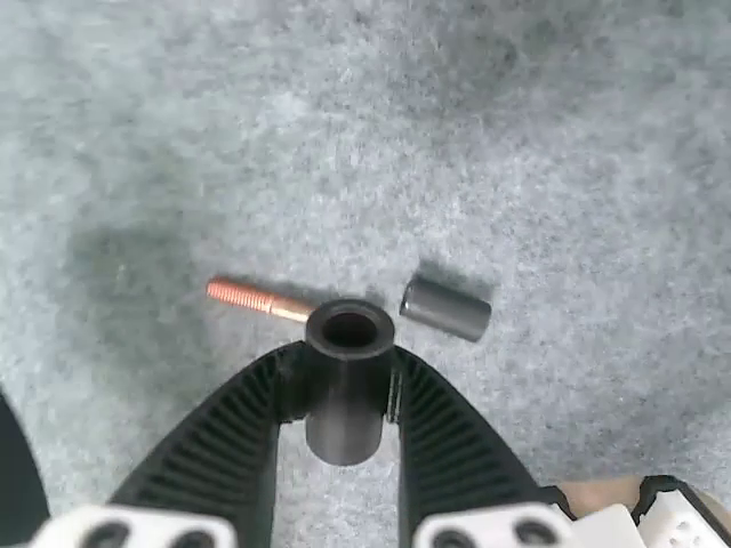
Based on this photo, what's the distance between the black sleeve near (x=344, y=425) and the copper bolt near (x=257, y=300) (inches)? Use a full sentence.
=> The direct distance between the black sleeve near (x=344, y=425) and the copper bolt near (x=257, y=300) works out to 4.4 inches.
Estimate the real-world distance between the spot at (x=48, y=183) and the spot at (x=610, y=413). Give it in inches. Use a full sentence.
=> The direct distance between the spot at (x=48, y=183) and the spot at (x=610, y=413) works out to 10.4 inches.
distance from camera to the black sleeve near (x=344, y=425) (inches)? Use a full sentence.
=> The distance from the camera to the black sleeve near (x=344, y=425) is 4.7 inches.
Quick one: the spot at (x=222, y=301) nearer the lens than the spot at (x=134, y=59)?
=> nope
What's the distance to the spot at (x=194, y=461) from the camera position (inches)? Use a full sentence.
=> Looking through the camera, the spot at (x=194, y=461) is about 3.4 inches away.
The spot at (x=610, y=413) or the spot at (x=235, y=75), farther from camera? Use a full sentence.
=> As for the spot at (x=610, y=413) and the spot at (x=235, y=75), the farther away is the spot at (x=610, y=413).
